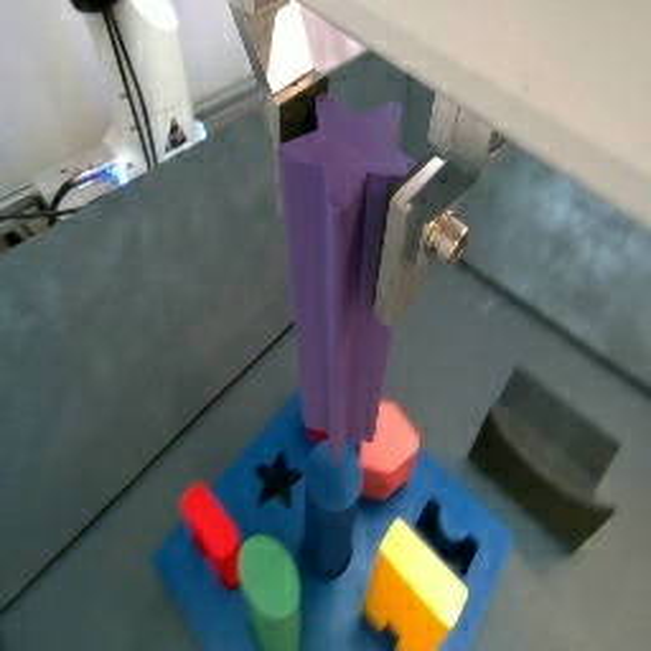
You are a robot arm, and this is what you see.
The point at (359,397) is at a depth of 18.7 centimetres.
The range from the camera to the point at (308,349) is 16.1 centimetres.
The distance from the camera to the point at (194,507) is 31.0 centimetres.
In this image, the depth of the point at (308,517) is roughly 28.9 centimetres.
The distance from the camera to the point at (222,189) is 49.1 centimetres.
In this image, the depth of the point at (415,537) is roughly 25.3 centimetres.
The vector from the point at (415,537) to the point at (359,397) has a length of 10.9 centimetres.
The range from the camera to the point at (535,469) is 38.5 centimetres.
